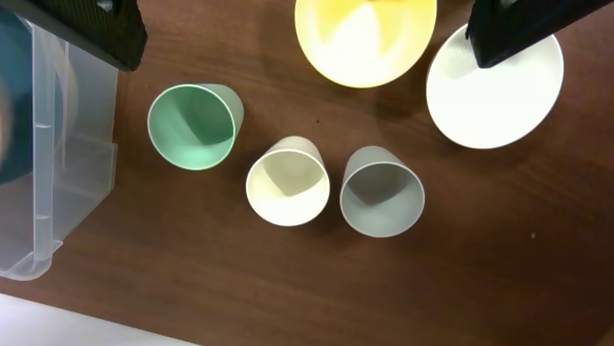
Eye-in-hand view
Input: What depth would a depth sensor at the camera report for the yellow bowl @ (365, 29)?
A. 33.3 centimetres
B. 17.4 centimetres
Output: A
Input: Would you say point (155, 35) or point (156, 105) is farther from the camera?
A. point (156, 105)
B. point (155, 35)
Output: B
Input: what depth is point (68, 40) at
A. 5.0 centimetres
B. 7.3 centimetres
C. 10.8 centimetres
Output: B
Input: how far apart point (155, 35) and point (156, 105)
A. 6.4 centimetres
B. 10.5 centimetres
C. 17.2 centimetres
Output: B
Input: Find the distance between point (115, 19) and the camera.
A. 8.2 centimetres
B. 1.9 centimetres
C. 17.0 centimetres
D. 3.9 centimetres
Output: A
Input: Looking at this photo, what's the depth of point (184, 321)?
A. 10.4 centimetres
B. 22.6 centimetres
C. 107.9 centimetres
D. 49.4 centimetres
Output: D
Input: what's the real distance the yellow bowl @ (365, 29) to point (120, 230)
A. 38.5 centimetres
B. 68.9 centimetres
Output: A
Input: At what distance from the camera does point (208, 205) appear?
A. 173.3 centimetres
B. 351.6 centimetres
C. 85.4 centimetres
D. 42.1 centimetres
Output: D
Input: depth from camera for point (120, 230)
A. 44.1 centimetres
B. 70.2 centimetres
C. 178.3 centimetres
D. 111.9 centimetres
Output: A
